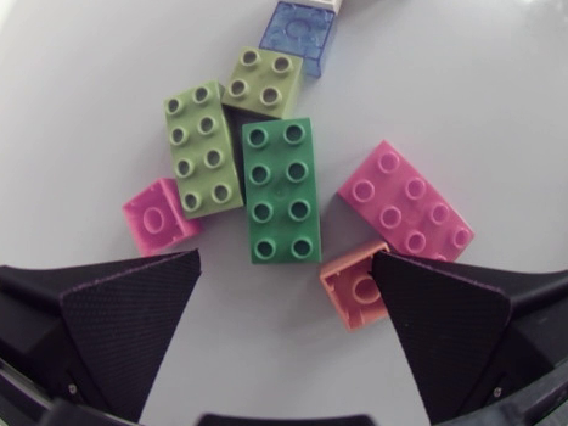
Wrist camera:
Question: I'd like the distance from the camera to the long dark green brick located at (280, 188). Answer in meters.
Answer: 0.116

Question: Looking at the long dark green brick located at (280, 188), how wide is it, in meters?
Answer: 0.030

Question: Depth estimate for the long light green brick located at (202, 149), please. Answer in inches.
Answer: 4.8

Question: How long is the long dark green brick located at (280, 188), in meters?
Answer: 0.060

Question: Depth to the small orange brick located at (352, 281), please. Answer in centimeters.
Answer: 11.4

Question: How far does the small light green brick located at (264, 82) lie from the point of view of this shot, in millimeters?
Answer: 119

